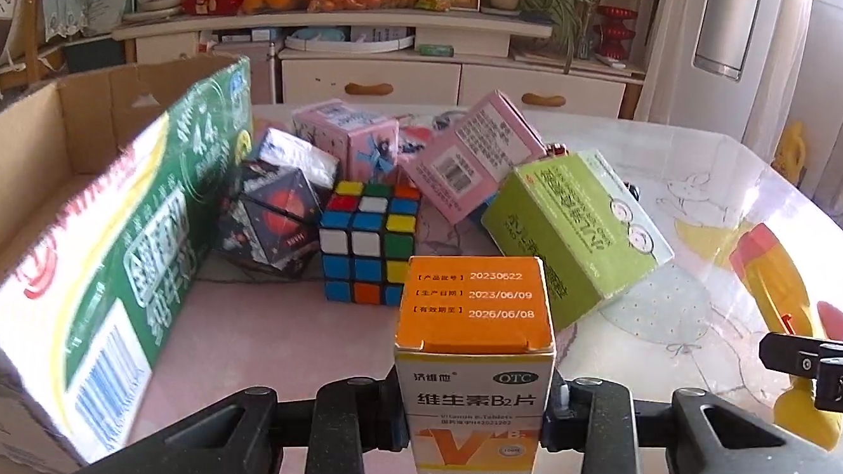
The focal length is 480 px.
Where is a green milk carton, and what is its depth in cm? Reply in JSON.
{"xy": [121, 250], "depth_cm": 15.8}
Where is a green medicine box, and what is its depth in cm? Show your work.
Pixel: (572, 231)
Endpoints: (525, 165), (619, 295)
Size in the image = √((619 − 525)² + (295 − 165)²) = 160 px
Physical size ≈ 7.8 cm
Depth = focal length × physical size ÷ size in the image = 480 × 7.8 ÷ 160 = 23.4 cm
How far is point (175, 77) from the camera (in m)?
0.296
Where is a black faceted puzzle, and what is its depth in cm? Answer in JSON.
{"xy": [273, 219], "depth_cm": 22.4}
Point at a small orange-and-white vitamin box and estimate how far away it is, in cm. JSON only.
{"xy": [475, 346], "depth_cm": 9.1}
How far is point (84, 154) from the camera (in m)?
0.318
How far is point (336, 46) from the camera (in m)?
1.215
